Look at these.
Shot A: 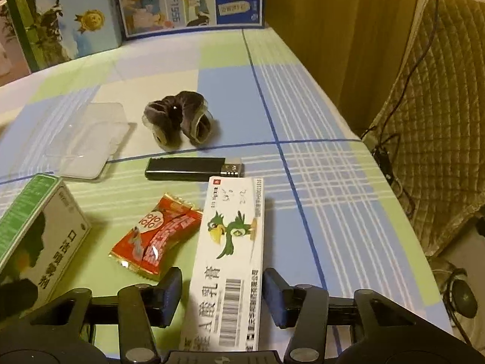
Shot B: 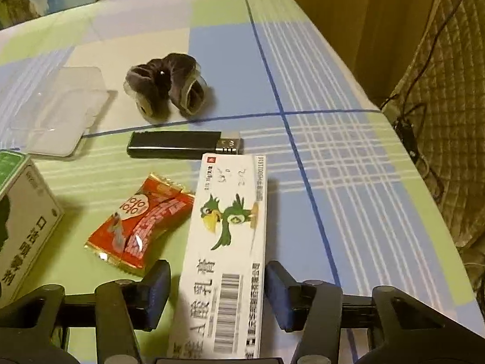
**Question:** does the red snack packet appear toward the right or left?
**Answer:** Left.

